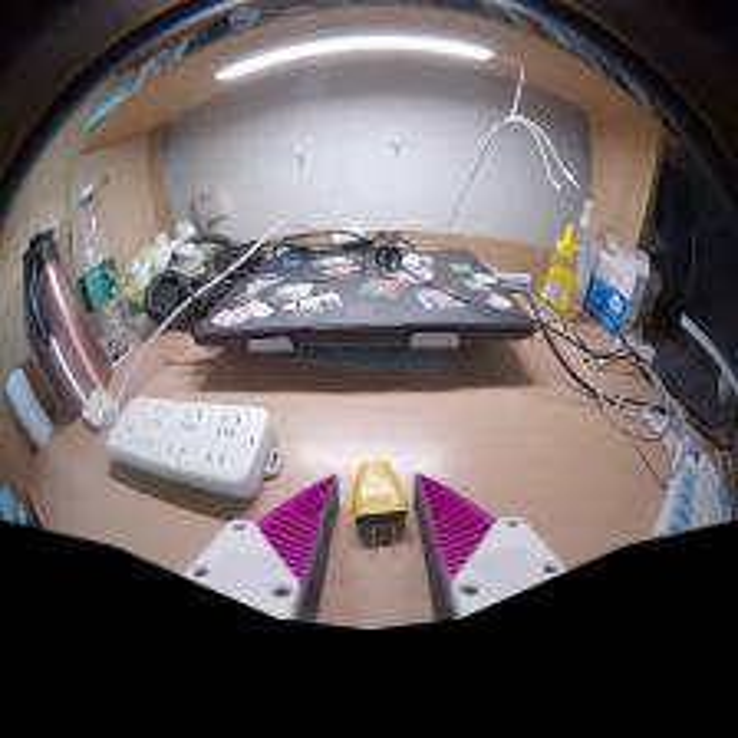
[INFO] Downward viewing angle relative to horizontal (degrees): 40
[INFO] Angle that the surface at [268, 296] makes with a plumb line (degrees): 90
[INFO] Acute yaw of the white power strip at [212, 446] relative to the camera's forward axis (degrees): 86
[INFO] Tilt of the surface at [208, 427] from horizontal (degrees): 0
